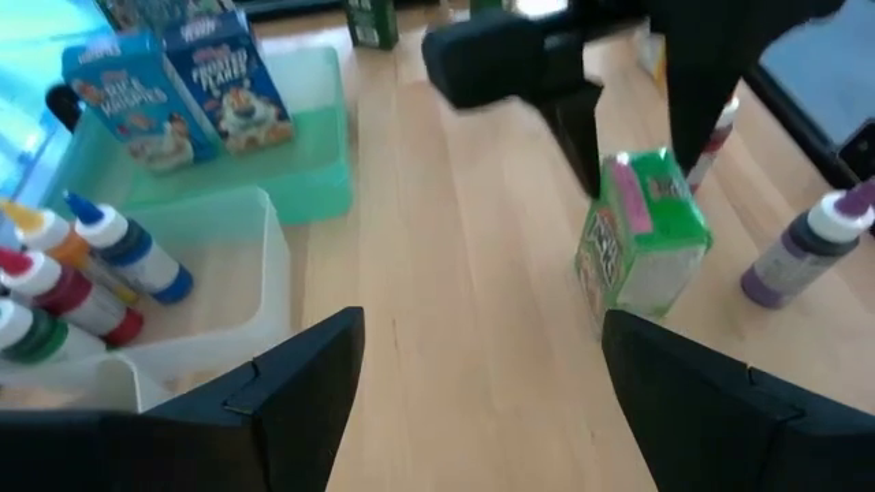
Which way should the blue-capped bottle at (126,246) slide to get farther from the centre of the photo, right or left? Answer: left
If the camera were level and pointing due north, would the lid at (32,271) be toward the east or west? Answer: west
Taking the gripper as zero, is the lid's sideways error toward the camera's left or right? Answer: left
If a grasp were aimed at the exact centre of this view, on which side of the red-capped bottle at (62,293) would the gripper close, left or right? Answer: right
